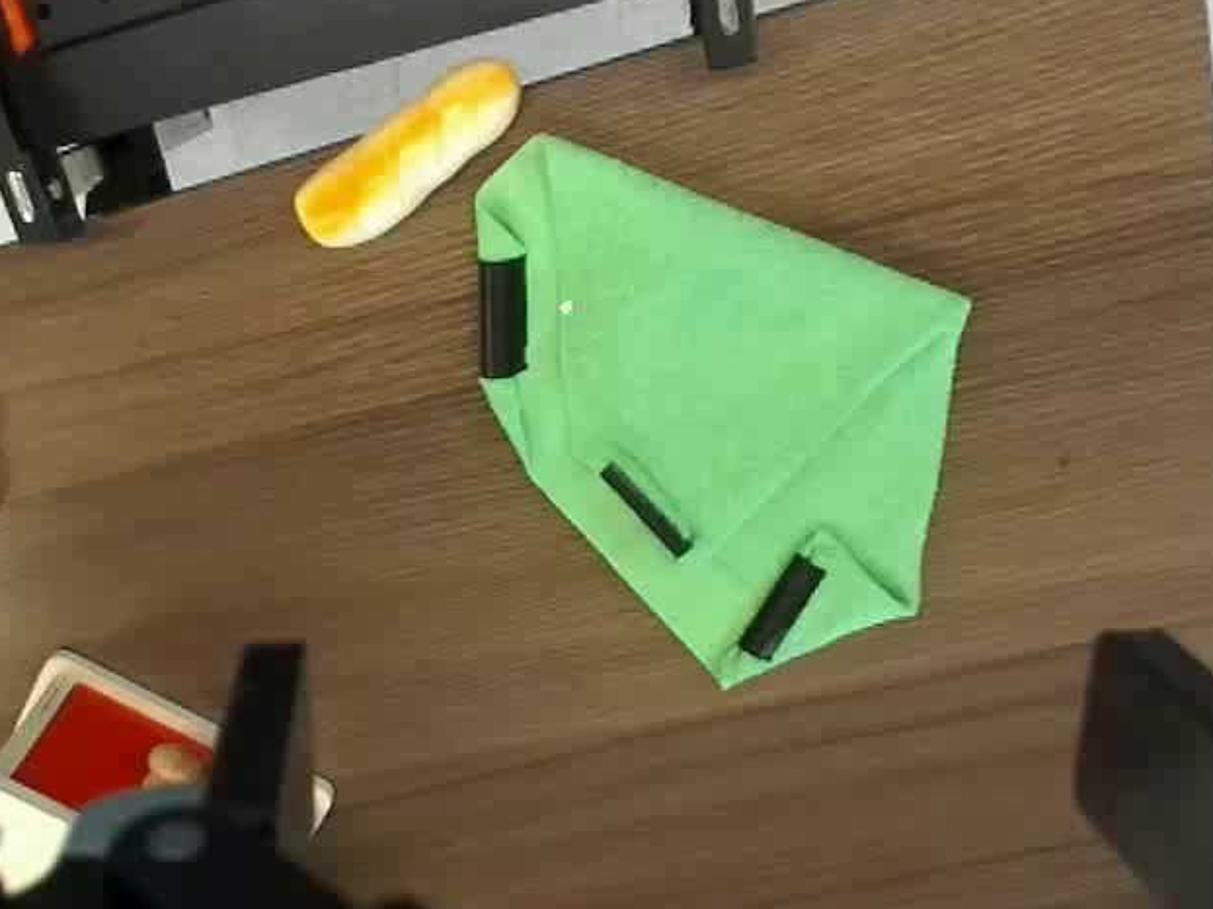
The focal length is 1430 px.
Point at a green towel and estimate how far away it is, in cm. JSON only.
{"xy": [736, 379], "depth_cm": 57.1}
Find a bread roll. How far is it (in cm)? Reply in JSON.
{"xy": [408, 155], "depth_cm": 55.7}
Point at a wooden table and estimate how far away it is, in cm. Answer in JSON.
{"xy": [227, 400], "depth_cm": 62.0}
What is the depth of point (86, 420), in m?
0.634
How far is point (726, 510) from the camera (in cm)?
59.4
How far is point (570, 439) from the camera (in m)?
0.597
